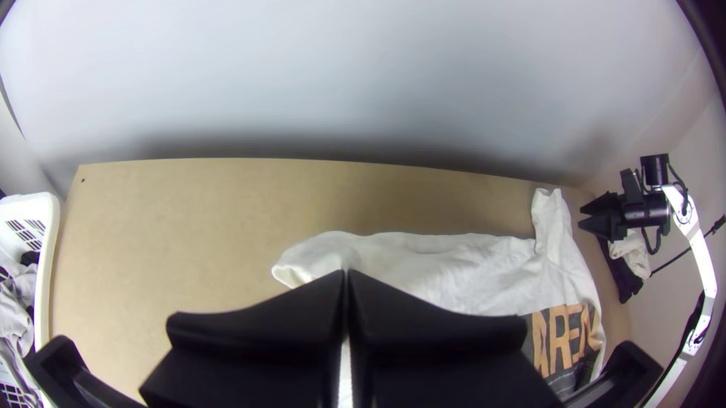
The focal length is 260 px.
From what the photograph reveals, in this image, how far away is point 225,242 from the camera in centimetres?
23.0

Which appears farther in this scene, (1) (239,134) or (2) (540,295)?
(1) (239,134)

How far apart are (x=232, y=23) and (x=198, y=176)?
185 millimetres

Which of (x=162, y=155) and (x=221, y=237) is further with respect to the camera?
(x=162, y=155)

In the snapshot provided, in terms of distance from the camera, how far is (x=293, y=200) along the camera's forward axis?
27.1cm

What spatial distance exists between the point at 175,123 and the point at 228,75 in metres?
0.126

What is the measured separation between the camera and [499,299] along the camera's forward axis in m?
0.271

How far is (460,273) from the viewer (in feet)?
0.861

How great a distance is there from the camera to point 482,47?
280mm

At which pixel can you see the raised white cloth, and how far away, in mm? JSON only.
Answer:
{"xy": [454, 264], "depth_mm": 263}

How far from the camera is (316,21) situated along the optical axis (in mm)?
245

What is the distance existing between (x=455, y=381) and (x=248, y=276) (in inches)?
8.61

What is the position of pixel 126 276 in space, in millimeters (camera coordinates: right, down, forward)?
(-214, 67, 183)

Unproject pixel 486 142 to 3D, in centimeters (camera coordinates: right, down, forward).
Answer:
(29.5, -13.9, 47.2)

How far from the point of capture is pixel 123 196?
0.218 metres

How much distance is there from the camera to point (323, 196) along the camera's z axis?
282 mm

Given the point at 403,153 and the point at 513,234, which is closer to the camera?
the point at 513,234

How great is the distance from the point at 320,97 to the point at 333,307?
1.120 feet
